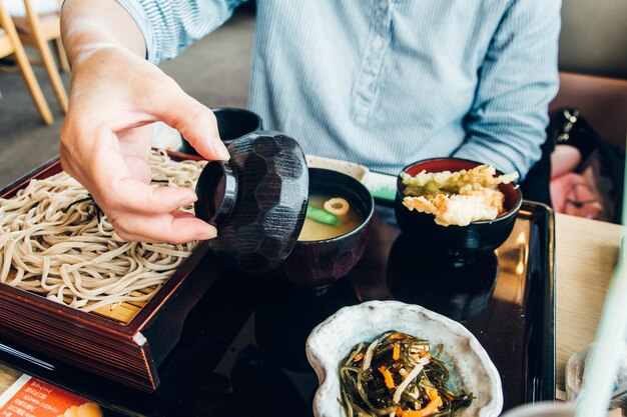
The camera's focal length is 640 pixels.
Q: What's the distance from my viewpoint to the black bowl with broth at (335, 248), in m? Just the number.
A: 0.457
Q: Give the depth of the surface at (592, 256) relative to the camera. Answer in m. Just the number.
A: 0.572
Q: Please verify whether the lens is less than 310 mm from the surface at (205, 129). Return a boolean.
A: False
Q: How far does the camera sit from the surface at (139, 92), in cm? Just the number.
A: 42.7
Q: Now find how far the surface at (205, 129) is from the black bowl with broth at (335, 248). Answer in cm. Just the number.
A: 12.3
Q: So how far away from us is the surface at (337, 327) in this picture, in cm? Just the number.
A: 43.1
